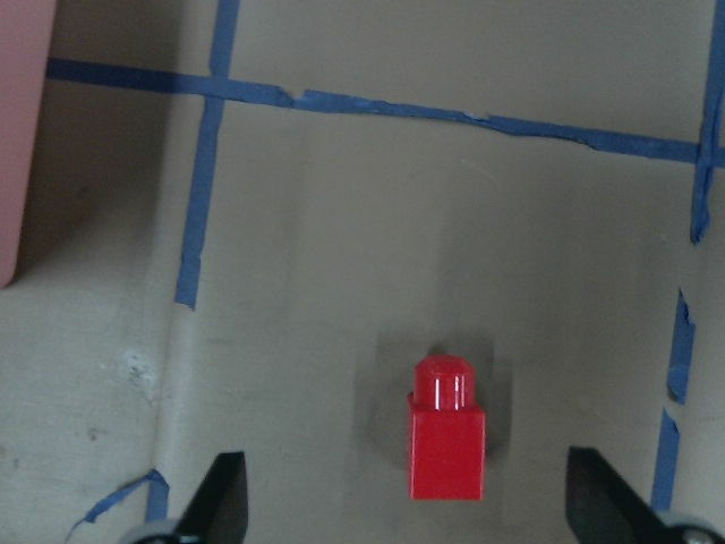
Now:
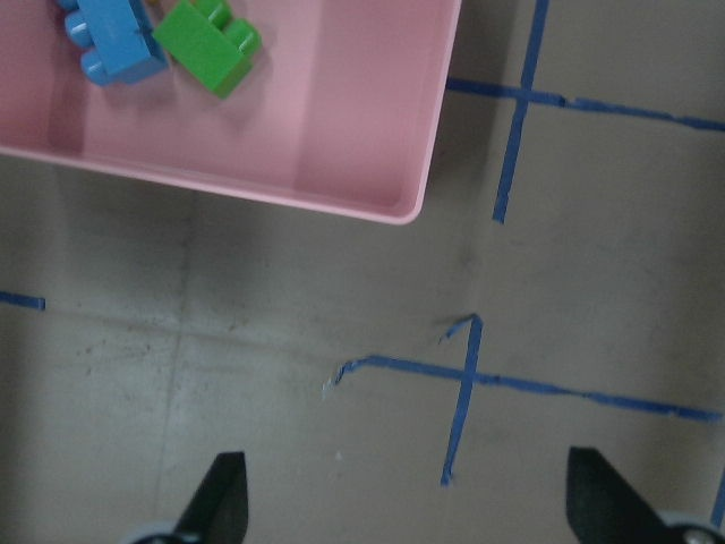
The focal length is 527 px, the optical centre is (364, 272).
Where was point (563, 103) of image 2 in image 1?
[283, 101]
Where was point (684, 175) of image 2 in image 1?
[499, 215]
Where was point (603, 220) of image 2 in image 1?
[366, 297]
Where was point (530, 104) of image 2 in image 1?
[228, 105]
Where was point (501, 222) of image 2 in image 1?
[190, 309]
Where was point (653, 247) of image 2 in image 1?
[456, 341]
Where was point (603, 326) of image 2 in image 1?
[382, 485]
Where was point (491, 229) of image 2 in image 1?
[174, 322]
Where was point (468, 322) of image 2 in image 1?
[142, 486]
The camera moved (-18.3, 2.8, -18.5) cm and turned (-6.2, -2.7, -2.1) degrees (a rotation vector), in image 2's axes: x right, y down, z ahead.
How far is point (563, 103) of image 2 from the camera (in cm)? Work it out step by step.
Match in image 1: (283, 101)
Lens distortion: small
Corrected for the turn = (283, 101) rotated by (6.2, 2.7, 2.1) degrees = (313, 34)
Disparity in x = 313 - 563 = -250 px
Pixels from centre = 313 - 364 = -51 px
Depth = (focal length * move right - pixels from centre * move ahead) / disparity = (527 * (-18.3) - (-51) * (-18.5)) / (-250) = (-9644.1 - 943.5) / (-250) = -10587.6 / (-250) = 42.4 cm
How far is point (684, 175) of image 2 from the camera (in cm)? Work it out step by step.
Match in image 1: (499, 215)
Lens distortion: small
Corrected for the turn = (499, 215) rotated by (6.2, 2.7, 2.1) degrees = (532, 161)
Disparity in x = 532 - 684 = -152 px
Pixels from centre = 532 - 364 = 168 px
Depth = (focal length * move right - pixels from centre * move ahead) / disparity = (527 * (-18.3) - 168 * (-18.5)) / (-152) = (-9644.1 - (-3108)) / (-152) = -6536.1 / (-152) = 43.0 cm
